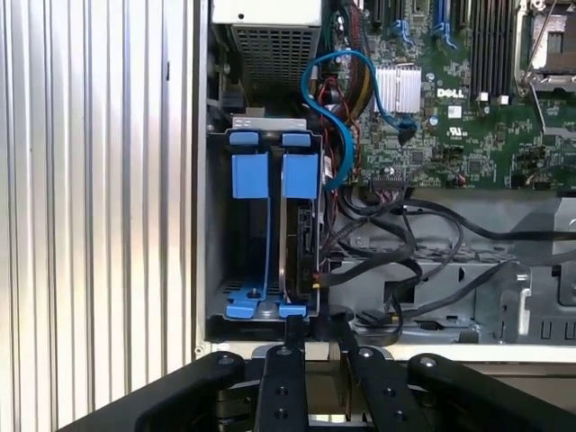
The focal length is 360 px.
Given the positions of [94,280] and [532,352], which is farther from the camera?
[94,280]

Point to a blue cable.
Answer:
[304, 81]

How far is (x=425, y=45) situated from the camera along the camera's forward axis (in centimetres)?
34.2

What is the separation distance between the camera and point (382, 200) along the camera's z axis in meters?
0.346

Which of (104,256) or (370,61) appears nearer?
(370,61)

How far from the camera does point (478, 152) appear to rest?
1.156ft

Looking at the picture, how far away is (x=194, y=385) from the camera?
97mm

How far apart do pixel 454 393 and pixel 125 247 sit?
1.115 ft

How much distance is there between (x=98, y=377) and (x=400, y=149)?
1.264 feet

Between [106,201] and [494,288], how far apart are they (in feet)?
1.162

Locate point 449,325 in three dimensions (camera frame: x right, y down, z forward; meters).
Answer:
(0.121, 0.078, 0.265)

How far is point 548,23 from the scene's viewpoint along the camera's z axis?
13.47 inches

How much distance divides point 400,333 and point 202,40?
0.218m

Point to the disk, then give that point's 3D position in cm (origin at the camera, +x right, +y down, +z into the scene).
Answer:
(302, 243), at (1.0, 1.4, 22.1)

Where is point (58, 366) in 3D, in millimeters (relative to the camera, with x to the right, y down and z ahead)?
(-237, 151, 364)

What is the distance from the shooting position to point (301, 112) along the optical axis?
0.325 m

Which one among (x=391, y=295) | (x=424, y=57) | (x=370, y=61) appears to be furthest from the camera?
(x=424, y=57)

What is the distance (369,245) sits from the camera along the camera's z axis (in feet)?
1.195

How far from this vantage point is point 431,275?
0.902 ft
